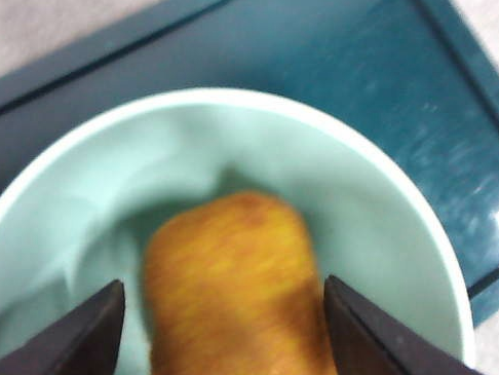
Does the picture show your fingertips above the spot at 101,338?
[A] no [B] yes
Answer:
B
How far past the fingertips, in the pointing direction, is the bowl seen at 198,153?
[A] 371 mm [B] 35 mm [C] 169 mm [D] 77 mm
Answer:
B
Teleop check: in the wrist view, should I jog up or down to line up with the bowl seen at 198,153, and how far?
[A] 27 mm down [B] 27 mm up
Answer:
B
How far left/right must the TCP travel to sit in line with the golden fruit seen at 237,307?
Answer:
2 mm to the right.
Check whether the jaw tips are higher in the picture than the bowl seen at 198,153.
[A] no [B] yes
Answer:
A
